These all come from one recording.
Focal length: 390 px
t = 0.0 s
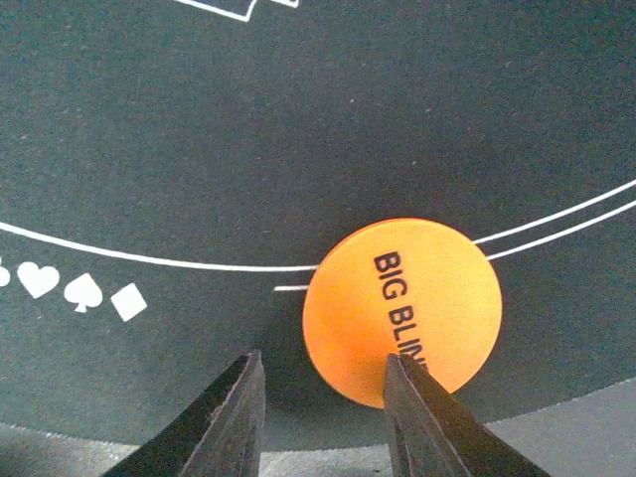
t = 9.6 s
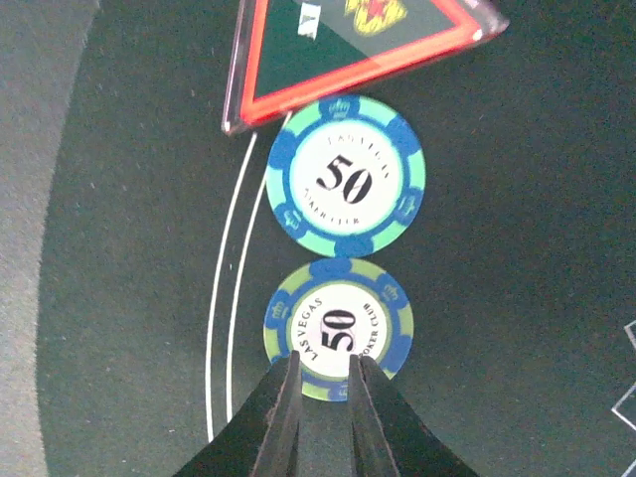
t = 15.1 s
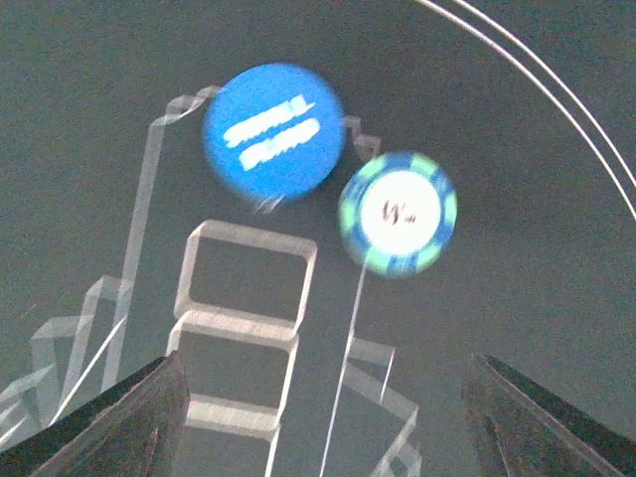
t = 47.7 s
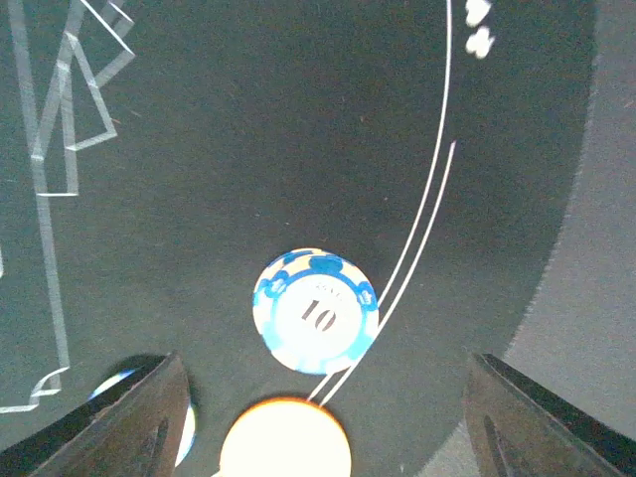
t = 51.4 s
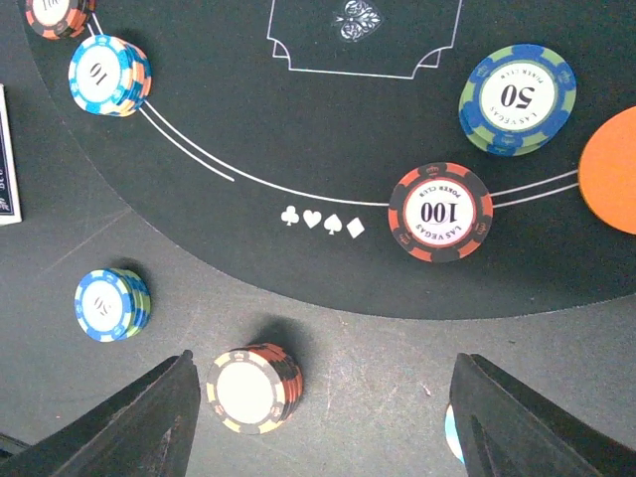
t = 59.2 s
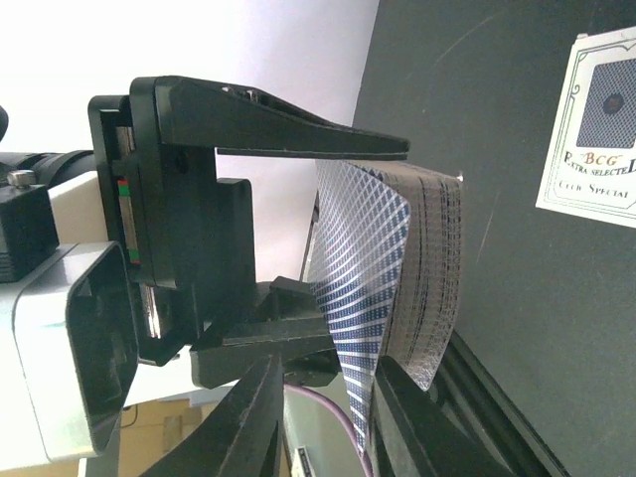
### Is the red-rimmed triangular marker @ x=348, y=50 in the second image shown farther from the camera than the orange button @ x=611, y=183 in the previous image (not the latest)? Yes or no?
no

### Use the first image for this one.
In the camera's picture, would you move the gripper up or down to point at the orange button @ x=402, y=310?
up

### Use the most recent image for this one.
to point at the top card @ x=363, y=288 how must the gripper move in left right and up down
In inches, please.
0.4 inches to the right; 0.4 inches up

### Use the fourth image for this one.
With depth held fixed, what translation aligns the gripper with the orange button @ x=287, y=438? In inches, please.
0.5 inches to the left; 2.3 inches down

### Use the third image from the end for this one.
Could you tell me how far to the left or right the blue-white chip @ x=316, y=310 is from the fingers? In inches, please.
0.1 inches to the left

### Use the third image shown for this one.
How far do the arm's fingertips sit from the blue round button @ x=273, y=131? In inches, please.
3.5 inches

